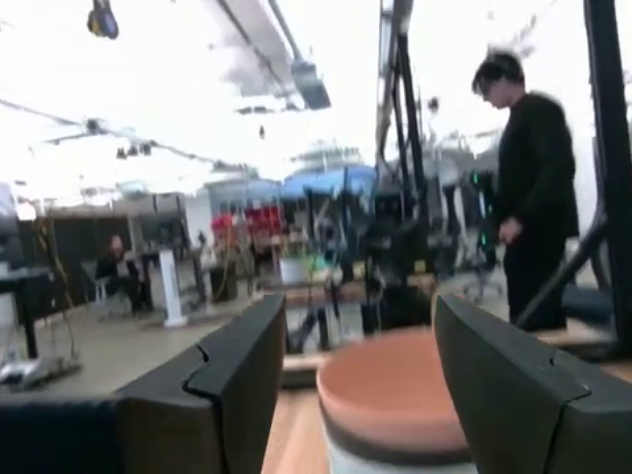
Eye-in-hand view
<question>Depth estimate for the person near (532, 184), please.
A. 98 cm
B. 63 cm
C. 153 cm</question>
<answer>C. 153 cm</answer>
<question>Quick check: how far is the person near (532, 184) from point (215, 281)?
A. 460 cm
B. 277 cm
C. 167 cm
D. 763 cm</question>
<answer>A. 460 cm</answer>
<question>Find the depth of point (7, 165).
A. 952 cm
B. 253 cm
C. 1849 cm
D. 491 cm</question>
<answer>D. 491 cm</answer>
<question>What distance is there between point (337, 24) and point (386, 231)?
A. 804 cm
B. 367 cm</question>
<answer>B. 367 cm</answer>
